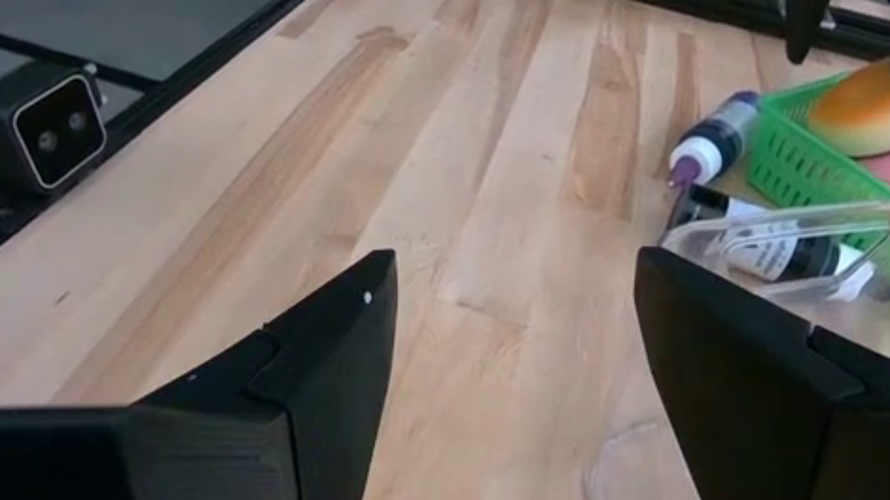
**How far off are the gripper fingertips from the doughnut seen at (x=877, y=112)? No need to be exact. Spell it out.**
Thirty-one centimetres.

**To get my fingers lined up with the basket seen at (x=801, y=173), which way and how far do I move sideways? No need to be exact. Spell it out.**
Eighteen centimetres right.

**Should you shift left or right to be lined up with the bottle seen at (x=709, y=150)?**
Right.

